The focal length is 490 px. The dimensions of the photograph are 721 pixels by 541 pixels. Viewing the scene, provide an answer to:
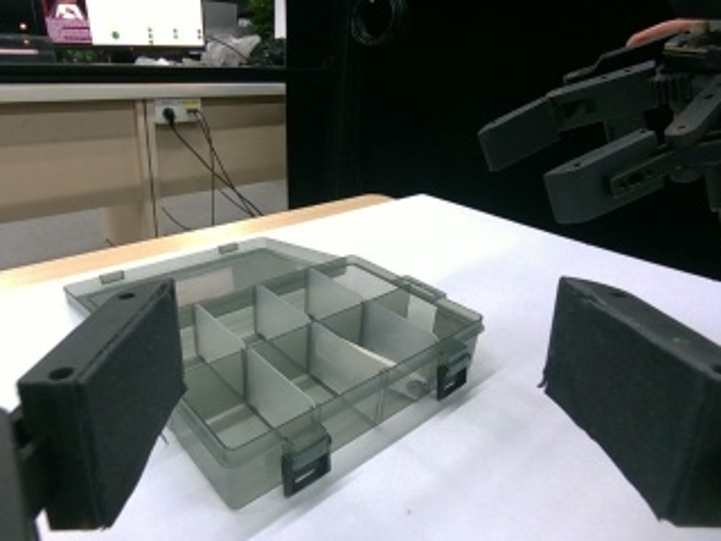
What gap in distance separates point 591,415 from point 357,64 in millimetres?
1096

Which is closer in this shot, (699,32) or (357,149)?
(699,32)

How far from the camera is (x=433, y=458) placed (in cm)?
26.7

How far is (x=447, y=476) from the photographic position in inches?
10.08

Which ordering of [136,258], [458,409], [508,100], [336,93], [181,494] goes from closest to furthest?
[181,494] < [458,409] < [136,258] < [508,100] < [336,93]

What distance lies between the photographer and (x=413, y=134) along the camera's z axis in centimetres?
105.7

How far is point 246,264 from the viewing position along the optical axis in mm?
466

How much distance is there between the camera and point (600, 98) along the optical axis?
9.73 inches

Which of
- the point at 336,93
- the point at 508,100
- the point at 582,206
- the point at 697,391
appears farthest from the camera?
the point at 336,93

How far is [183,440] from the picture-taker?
9.73 inches

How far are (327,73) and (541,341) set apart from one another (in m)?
0.916

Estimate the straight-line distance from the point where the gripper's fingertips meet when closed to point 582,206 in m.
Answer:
0.115

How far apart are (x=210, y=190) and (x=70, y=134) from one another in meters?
0.376

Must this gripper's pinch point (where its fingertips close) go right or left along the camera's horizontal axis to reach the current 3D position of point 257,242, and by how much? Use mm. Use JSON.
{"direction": "left", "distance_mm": 109}

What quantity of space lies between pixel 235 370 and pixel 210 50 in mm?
1551

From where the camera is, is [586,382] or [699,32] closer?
[586,382]

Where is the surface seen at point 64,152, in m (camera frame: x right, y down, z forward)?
(-0.769, -0.307, 1.213)

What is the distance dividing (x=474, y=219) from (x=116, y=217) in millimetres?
1069

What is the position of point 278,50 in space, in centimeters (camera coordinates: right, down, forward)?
(-26.8, -71.2, 156.5)

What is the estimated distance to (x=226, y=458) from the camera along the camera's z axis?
20.7 cm

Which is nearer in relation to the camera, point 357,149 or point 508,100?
point 508,100

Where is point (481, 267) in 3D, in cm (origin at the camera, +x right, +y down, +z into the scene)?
(12.7, -0.4, 53.1)

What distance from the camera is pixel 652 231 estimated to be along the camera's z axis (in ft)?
2.544

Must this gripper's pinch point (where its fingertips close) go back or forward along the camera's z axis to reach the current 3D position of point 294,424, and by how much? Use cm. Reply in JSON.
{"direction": "forward", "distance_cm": 11.0}

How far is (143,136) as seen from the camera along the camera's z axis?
1.217 m

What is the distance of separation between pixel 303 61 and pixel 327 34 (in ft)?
0.294

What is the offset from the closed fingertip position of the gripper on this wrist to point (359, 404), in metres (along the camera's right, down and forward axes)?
(-0.003, 0.063, 0.143)
